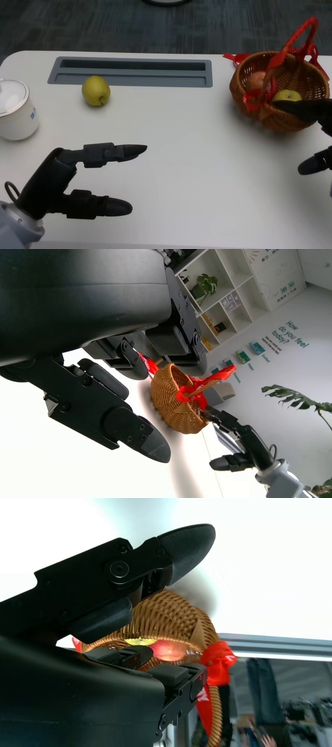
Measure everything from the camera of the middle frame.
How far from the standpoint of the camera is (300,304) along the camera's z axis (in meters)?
3.385

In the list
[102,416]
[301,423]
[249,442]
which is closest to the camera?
[102,416]

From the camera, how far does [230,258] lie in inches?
132.00

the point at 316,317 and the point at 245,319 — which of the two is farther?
the point at 245,319

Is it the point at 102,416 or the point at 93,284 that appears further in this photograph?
the point at 102,416

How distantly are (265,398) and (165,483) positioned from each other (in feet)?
8.982

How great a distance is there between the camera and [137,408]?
18.93 inches

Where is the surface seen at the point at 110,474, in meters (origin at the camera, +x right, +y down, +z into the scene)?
(-0.086, 0.148, 0.301)

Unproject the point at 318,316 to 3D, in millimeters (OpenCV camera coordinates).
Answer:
(2241, -862, 3055)

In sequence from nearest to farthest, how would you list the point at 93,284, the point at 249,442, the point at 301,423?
the point at 93,284, the point at 249,442, the point at 301,423

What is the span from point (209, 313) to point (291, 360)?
163.6 centimetres

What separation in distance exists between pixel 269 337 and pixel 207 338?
3.614 ft

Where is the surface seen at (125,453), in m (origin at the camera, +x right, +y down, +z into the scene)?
(-0.075, 0.138, 0.356)

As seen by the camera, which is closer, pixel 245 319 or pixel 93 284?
pixel 93 284

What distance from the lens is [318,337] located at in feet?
9.367

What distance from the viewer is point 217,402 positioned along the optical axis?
2.975 m

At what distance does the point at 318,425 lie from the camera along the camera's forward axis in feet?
7.312

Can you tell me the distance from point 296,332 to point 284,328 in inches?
8.11

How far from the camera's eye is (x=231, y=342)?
3.814 meters

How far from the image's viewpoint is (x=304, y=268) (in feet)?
10.906

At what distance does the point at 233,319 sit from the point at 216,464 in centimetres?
384.4

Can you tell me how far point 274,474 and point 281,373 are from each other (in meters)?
2.859

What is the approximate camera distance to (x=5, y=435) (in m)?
0.218
